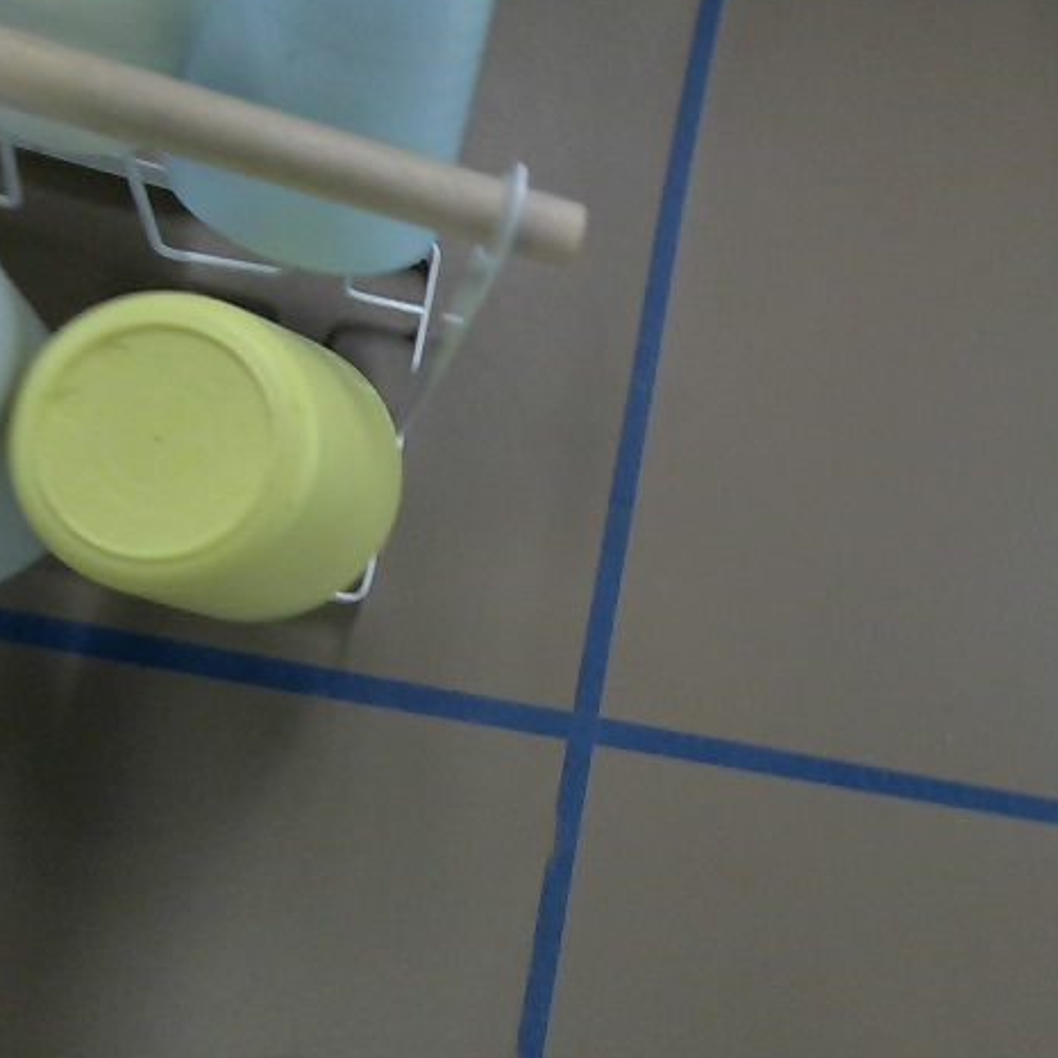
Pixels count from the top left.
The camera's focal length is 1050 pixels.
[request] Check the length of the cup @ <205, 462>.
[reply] That's around 0.084 m.
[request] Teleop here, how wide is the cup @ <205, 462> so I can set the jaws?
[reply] Roughly 0.056 m.
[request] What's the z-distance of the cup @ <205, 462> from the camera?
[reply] It's about 0.193 m away.
